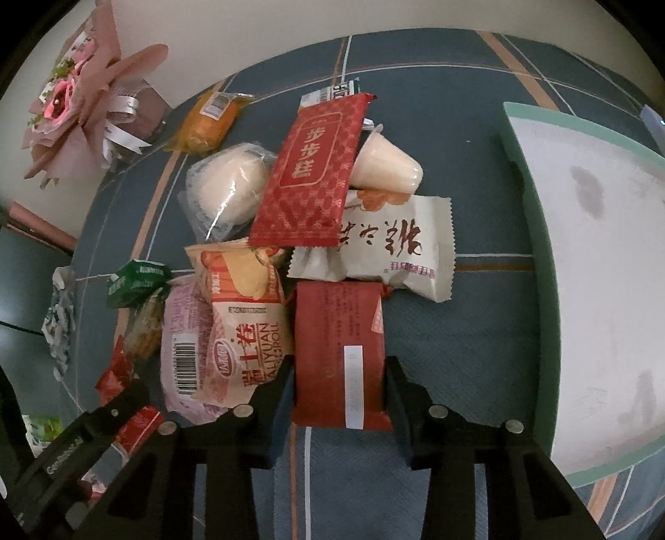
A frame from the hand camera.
Which is nearest the camera out of the dark red packet at (338, 351) and the spot at pixel (481, 144)?
=> The dark red packet at (338, 351).
Which is nearest the camera out of the spot at pixel (266, 265) and the spot at pixel (146, 124)?
=> The spot at pixel (266, 265).
Which is nearest the camera out of the spot at pixel (209, 379) and the spot at pixel (537, 145)?
=> The spot at pixel (209, 379).
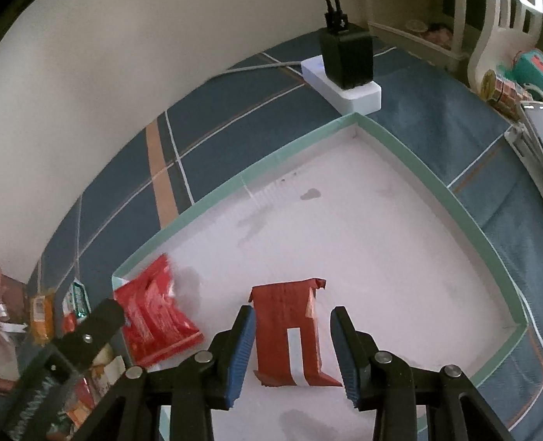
Which is nearest the camera out of the spot at pixel (222, 150) and the dark red packet at (288, 337)?
=> The dark red packet at (288, 337).
Which is nearest the camera out of the spot at pixel (152, 133) and the white power strip at (362, 98)?
=> The white power strip at (362, 98).
Which is nearest the camera out of the spot at pixel (251, 80) and the bright red snack bag at (156, 313)?
=> The bright red snack bag at (156, 313).
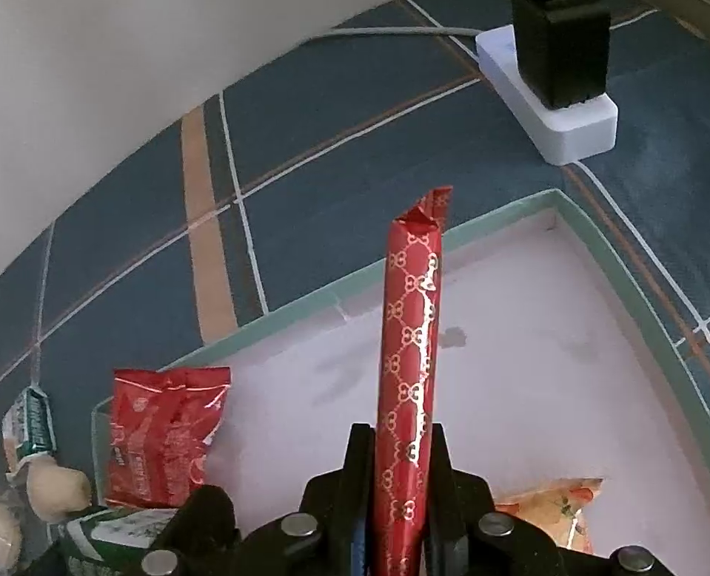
Which is nearest the camera out of the red patterned packet at (410, 388) and the yellow-orange packet at (553, 506)?
=> The red patterned packet.
Which is nearest the camera out of the spot at pixel (685, 504) and the spot at pixel (341, 220)?
=> The spot at pixel (685, 504).
Which is nearest the camera out of the spot at pixel (128, 87) and the spot at pixel (545, 144)?
=> The spot at pixel (545, 144).
